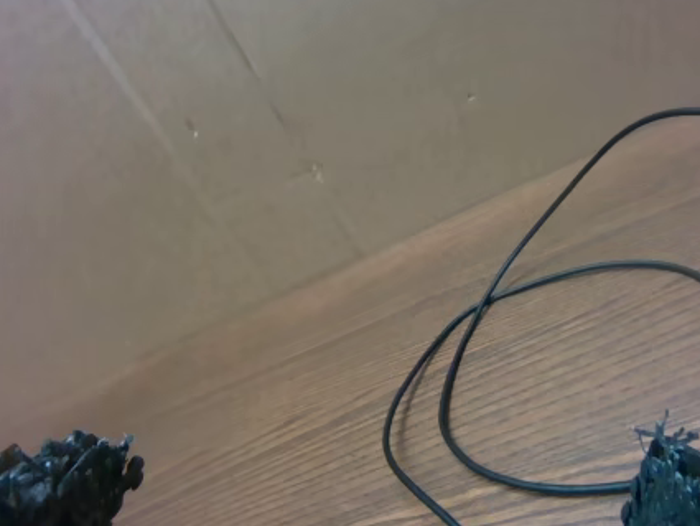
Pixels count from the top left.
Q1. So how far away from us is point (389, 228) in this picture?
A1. approx. 64.9 cm

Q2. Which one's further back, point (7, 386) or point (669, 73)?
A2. point (7, 386)

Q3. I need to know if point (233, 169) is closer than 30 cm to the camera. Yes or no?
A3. no

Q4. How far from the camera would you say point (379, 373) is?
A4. approx. 44.6 cm

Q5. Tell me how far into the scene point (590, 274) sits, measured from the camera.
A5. approx. 40.1 cm

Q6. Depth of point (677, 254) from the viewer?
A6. approx. 36.7 cm

